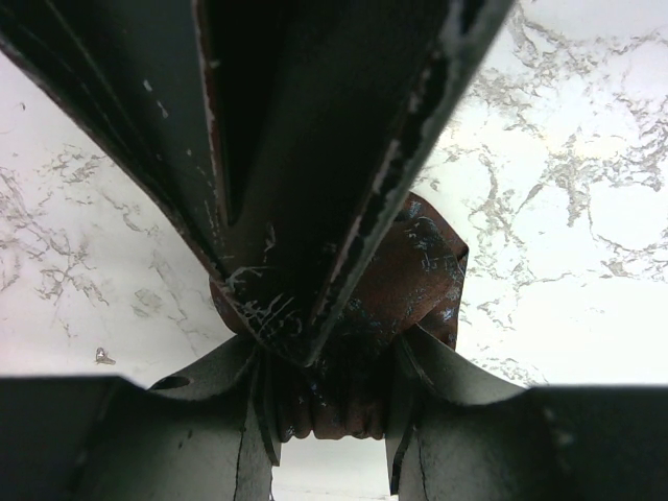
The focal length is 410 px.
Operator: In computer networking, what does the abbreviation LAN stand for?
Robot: LAN stands for local area network.
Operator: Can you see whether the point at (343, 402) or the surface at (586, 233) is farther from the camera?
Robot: The surface at (586, 233), it's more distant.
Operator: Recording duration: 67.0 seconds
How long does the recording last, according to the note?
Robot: The recording lasts 67.0 seconds.
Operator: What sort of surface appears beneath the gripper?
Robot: It is a white surface with a marbled look.
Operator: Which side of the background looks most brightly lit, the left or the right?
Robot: The right side of the background looks brightest.
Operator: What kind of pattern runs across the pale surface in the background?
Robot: Grey marble-like veining
